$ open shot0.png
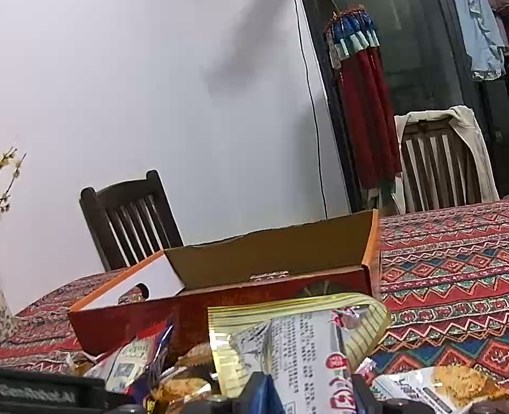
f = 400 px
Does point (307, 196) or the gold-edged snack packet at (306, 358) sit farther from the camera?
point (307, 196)

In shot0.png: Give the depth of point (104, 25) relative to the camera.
4.3 feet

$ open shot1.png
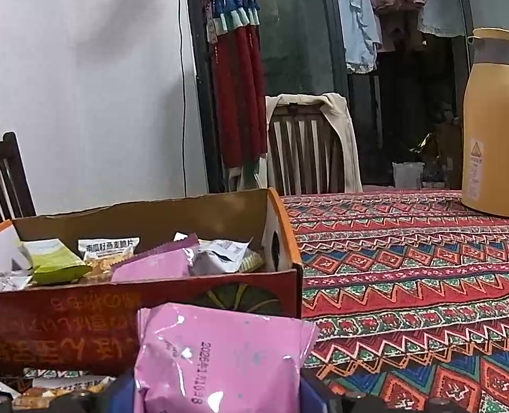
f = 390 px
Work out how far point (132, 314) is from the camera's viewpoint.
0.7 feet

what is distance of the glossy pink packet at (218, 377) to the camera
0.4 feet

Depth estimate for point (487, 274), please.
1.1 feet

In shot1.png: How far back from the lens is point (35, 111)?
4.4 feet

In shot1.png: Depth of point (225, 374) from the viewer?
0.4 feet

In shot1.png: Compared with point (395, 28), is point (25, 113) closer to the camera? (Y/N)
Y

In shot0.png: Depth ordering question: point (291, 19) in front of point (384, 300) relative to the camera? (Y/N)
N

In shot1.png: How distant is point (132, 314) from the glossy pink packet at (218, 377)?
0.3 feet

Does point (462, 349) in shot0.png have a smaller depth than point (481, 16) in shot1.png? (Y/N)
Y

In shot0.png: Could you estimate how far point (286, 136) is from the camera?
6.8 feet

